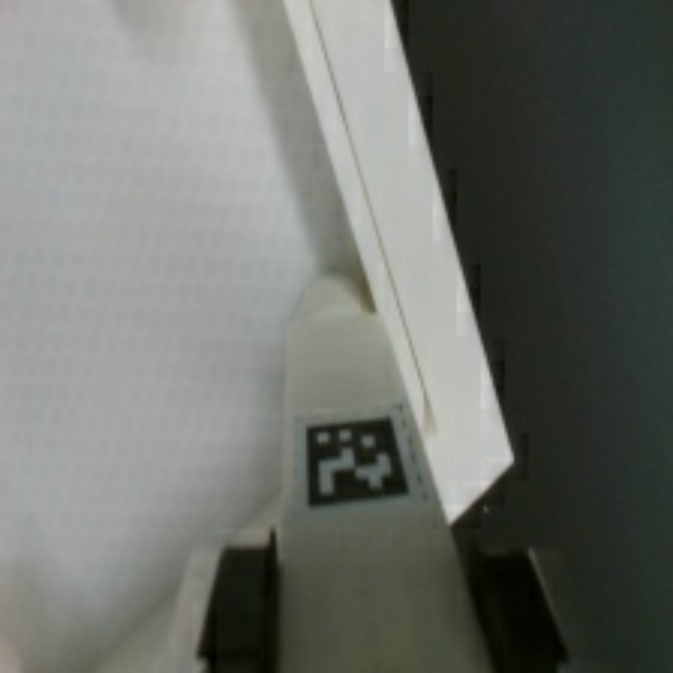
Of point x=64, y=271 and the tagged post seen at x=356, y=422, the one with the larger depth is point x=64, y=271.
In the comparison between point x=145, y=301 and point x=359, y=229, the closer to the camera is point x=359, y=229.
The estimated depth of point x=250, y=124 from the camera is 168 millimeters.
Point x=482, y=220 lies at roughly 181 millimeters from the camera.
